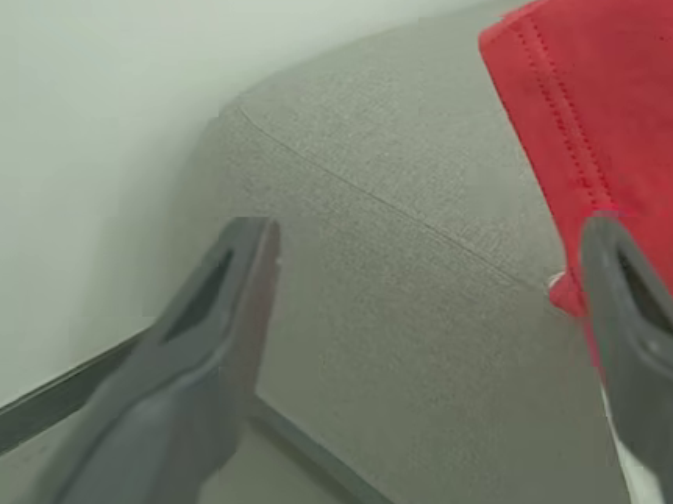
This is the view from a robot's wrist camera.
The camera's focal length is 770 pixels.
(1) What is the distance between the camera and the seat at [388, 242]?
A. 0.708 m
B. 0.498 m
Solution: B. 0.498 m
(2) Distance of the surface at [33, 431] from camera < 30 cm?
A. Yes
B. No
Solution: B. No
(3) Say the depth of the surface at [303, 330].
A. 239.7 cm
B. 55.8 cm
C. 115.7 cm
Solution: B. 55.8 cm
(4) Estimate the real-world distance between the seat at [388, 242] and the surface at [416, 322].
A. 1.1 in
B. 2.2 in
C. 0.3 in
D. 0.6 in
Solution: B. 2.2 in
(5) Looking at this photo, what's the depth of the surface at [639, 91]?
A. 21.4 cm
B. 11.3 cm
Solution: A. 21.4 cm
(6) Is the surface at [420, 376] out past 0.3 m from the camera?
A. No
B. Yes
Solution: B. Yes
